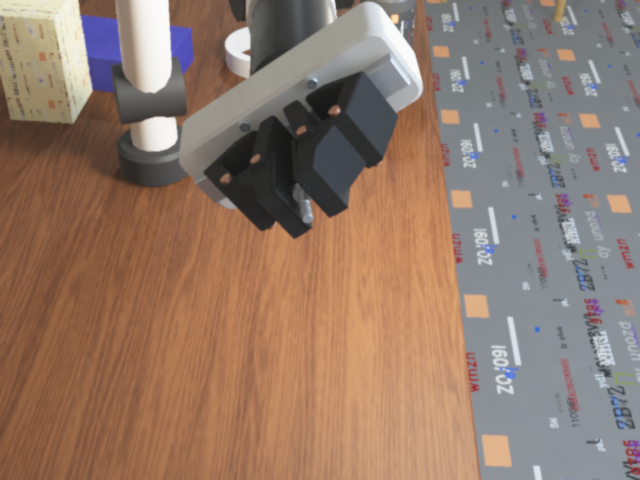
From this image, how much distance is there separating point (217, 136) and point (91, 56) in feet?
2.371

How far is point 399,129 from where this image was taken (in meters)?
1.030

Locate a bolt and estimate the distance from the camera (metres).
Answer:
(303,203), 0.348 metres

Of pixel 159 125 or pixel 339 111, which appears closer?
pixel 339 111

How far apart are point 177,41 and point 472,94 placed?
1664 millimetres

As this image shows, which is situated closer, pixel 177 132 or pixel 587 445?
pixel 177 132

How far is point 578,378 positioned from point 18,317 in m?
1.273

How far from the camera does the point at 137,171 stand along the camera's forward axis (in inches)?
36.48

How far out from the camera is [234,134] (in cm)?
39.1

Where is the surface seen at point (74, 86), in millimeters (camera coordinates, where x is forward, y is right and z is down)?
(1026, -269, -168)

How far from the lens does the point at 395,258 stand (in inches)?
33.78

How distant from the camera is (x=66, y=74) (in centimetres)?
99.8

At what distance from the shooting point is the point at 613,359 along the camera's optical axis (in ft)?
6.036

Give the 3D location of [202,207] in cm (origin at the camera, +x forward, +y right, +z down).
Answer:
(91.5, -11.5, -3.2)

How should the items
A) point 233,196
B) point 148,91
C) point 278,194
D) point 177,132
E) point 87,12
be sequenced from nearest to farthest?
point 278,194, point 233,196, point 148,91, point 177,132, point 87,12

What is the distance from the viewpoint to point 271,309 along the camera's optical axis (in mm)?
803

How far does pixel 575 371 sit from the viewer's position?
1814 mm

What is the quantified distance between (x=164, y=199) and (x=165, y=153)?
45 millimetres
